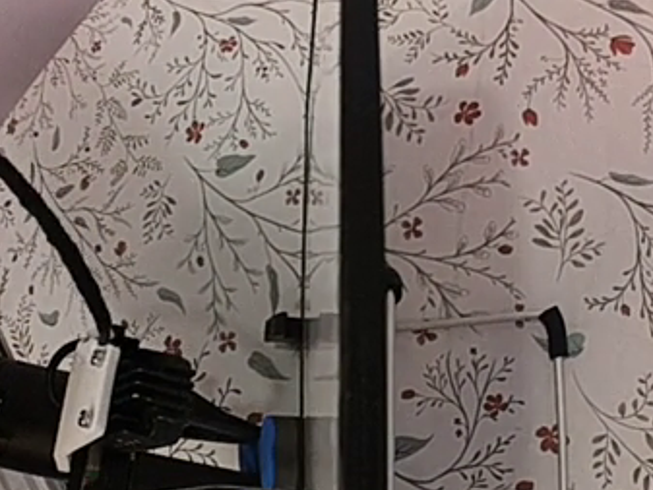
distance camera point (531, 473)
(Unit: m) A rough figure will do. The camera is 0.32 metres from point (531, 473).
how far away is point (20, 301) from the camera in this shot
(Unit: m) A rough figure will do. About 0.53 metres.
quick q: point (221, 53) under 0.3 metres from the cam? No.
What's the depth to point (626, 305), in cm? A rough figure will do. 32 centimetres or so.
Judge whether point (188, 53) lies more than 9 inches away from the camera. Yes.
